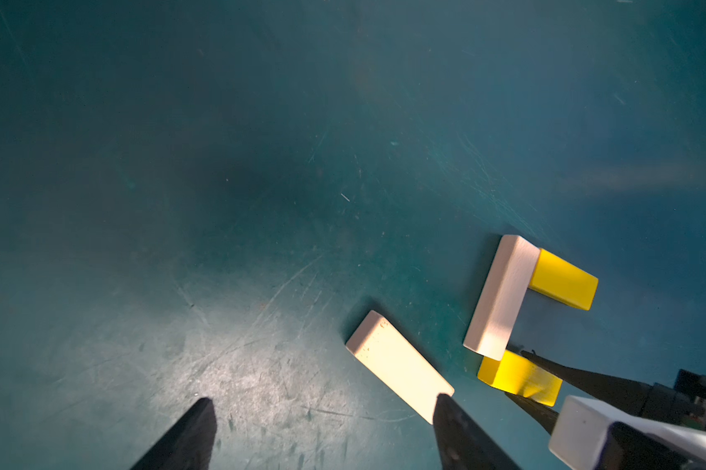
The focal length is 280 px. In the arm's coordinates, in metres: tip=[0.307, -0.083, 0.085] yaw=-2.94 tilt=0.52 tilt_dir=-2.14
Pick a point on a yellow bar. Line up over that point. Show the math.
Yellow bar: pixel (559, 280)
Spot straight below the gripper: (280, 306)
Offset right in the picture ≈ 0.226 m
Offset up in the picture ≈ -0.006 m, ignoring height (the point only appears above the landing spot because of the viewpoint)
Picture right, in the arm's axes = (cos(yaw), sin(yaw)) = (cos(-2.94), sin(-2.94)) = (-0.980, -0.200)
Picture up, in the arm's axes = (-sin(yaw), cos(yaw)) = (0.200, -0.980)
Move = offset right * picture right + offset up * picture up = 0.226 * (-0.980, -0.200) + (-0.006) * (0.200, -0.980) = (-0.223, -0.039) m
New position = tip + move = (0.307, -0.083) + (-0.223, -0.039) = (0.084, -0.122) m
Length of the move = sqrt((-0.223)^2 + (-0.039)^2) = 0.226 m
Lined up before the move (within 0.02 m)? 0.226 >= 0.02, so no
